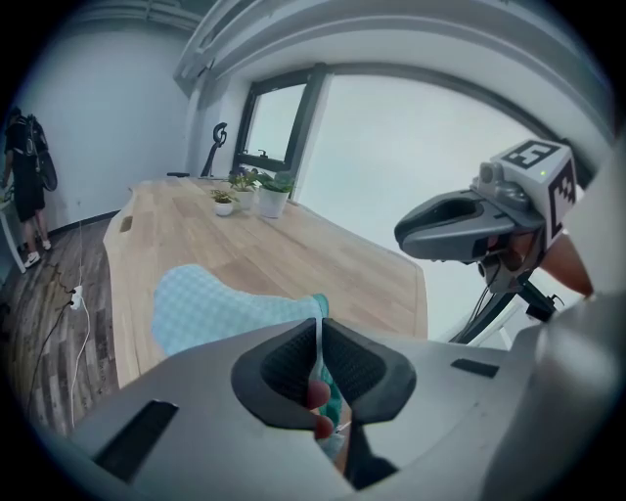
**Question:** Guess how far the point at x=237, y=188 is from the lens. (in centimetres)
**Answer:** 45.6 cm

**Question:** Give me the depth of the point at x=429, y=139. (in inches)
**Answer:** 23.4 in

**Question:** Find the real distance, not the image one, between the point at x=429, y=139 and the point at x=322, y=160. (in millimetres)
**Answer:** 729 mm

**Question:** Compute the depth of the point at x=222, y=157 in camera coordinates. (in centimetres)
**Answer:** 132.7 cm

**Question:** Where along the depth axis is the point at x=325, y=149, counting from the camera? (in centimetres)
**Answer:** 96.8 cm

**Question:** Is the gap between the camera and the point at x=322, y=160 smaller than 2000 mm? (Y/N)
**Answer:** Y

